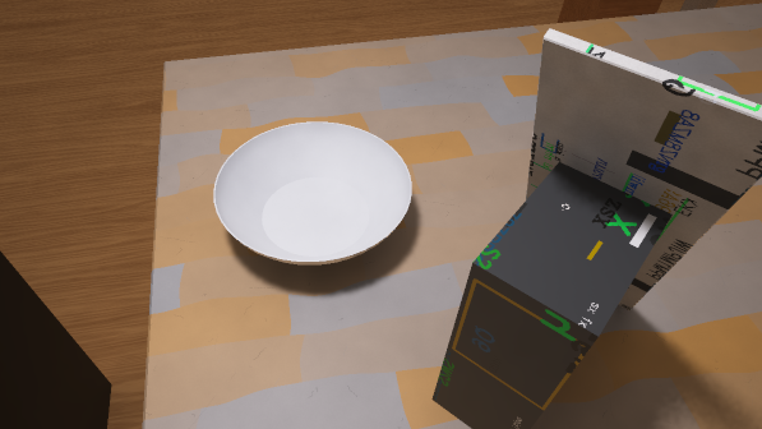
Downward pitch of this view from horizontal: 47°
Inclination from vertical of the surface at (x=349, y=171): 50°
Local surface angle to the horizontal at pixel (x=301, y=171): 38°
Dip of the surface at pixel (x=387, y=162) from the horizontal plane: 54°
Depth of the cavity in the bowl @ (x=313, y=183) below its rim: 1.2 inches
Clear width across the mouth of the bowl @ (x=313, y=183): 5.3 inches
